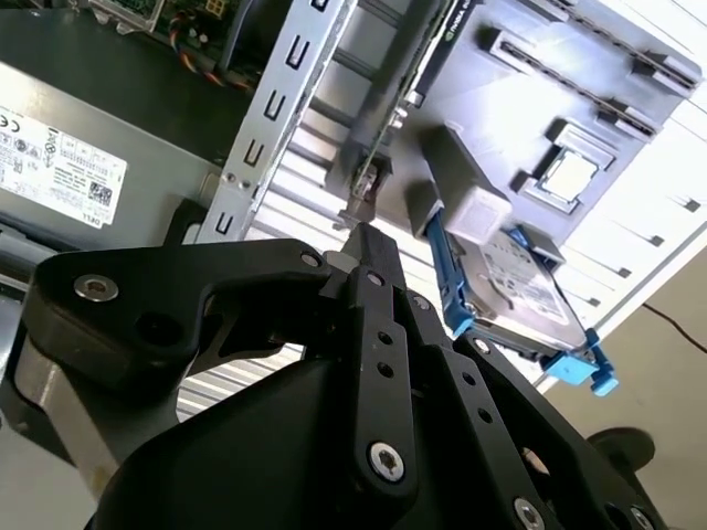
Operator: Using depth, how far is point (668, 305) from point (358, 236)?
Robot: ~1.671 metres
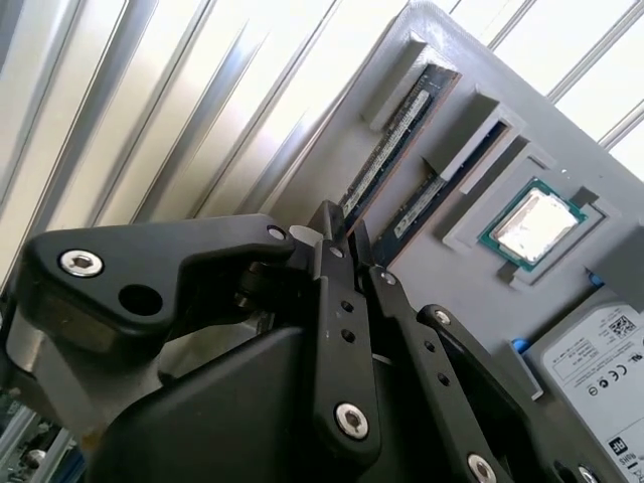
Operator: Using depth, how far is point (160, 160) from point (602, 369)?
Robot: ~0.233 metres
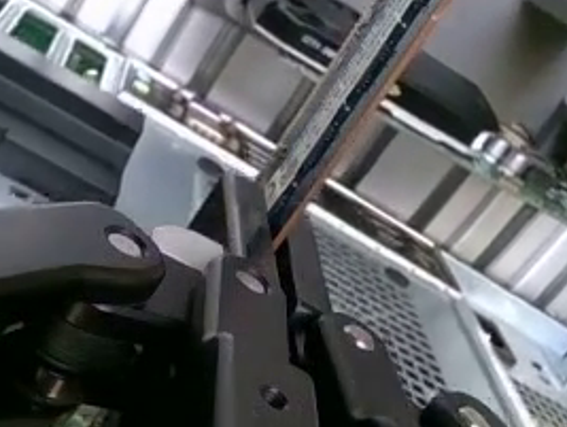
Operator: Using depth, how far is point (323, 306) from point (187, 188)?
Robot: ~0.136 metres
